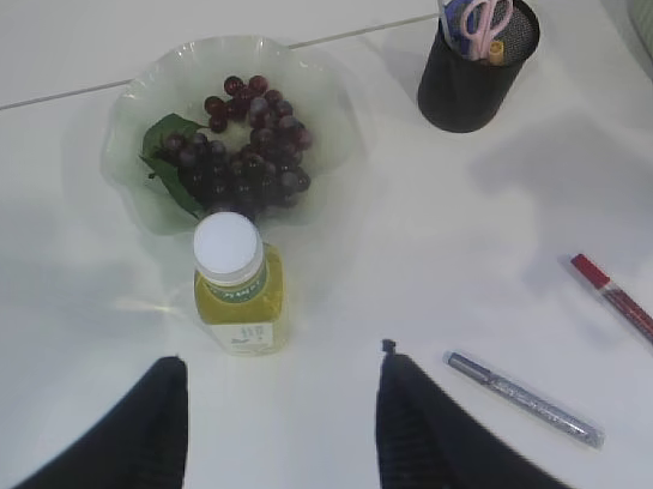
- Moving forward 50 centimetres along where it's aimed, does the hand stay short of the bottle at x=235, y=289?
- No.
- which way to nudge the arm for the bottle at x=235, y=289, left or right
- Left.
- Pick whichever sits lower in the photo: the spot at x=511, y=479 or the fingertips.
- The spot at x=511, y=479.
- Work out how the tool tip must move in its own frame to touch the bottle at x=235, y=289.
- Left: 2.5 centimetres, down: 7.9 centimetres, forward: 21.7 centimetres.
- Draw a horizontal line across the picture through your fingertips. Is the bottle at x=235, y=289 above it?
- Yes.
